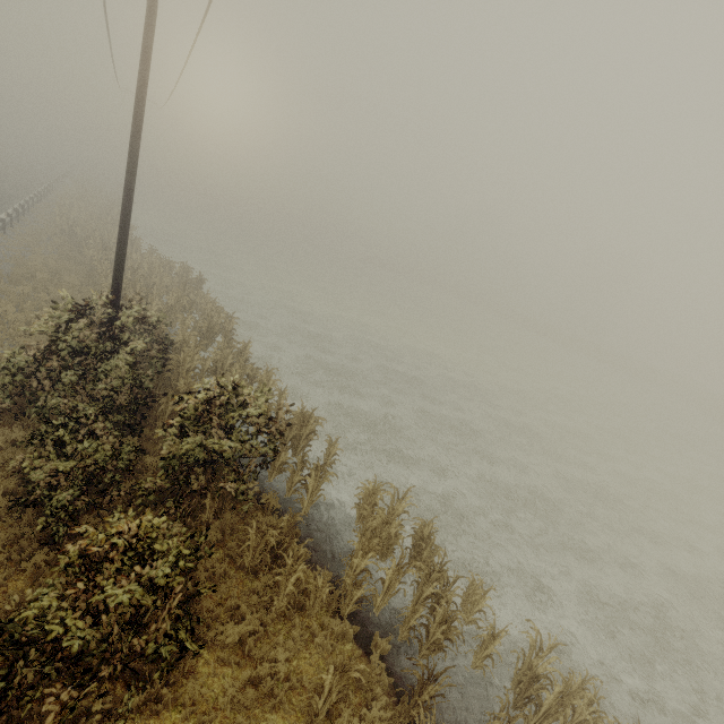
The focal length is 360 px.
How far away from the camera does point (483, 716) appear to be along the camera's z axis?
7.25m

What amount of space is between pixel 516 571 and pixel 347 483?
19.1ft

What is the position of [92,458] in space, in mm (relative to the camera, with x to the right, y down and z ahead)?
(-5561, 1993, 7461)

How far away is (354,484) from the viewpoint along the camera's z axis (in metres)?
12.4

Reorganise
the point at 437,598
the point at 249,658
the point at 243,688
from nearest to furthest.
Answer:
1. the point at 243,688
2. the point at 249,658
3. the point at 437,598

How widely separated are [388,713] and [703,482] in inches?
1076

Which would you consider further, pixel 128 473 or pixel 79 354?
pixel 79 354

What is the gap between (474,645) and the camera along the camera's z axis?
856 centimetres

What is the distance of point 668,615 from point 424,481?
846 cm

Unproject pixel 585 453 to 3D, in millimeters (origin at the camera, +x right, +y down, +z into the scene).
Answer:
(13183, 5373, 21359)

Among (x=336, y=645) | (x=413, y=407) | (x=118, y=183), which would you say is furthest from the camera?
(x=118, y=183)

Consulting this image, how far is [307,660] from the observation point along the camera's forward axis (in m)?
7.06

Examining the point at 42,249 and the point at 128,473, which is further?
the point at 42,249

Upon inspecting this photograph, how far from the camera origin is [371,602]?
28.3ft

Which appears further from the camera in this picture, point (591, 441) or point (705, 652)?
point (591, 441)

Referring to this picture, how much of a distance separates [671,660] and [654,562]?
15.2 ft

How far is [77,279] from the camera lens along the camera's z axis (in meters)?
18.7

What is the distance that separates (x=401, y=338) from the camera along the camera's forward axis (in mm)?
31375

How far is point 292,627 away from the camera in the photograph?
747cm

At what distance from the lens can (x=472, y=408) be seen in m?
21.8
